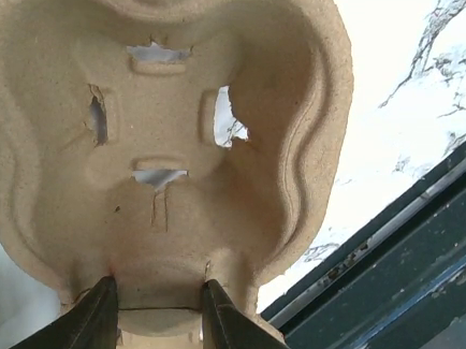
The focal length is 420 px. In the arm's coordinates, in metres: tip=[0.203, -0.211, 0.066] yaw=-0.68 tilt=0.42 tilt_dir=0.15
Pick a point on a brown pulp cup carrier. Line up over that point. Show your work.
Brown pulp cup carrier: at (48, 38)
Where the gripper would land: (161, 284)
Error right in the image ≈ -0.026 m
Error up in the image ≈ 0.080 m
Image right, in the arm's axes = (cos(yaw), sin(yaw)) = (cos(-0.68), sin(-0.68)) = (0.778, -0.629)
Image up, in the arm's axes = (-sin(yaw), cos(yaw)) = (0.629, 0.778)
Move = error right × image right + error up × image up = -0.026 × (0.778, -0.629) + 0.080 × (0.629, 0.778) = (0.030, 0.079) m
Target = tip + move = (0.203, -0.211) + (0.030, 0.079) = (0.233, -0.132) m
Distance to move = √(0.030² + 0.079²) = 0.085 m
Lined up to begin with (within 0.02 m)? 0.085 ≥ 0.02, so no
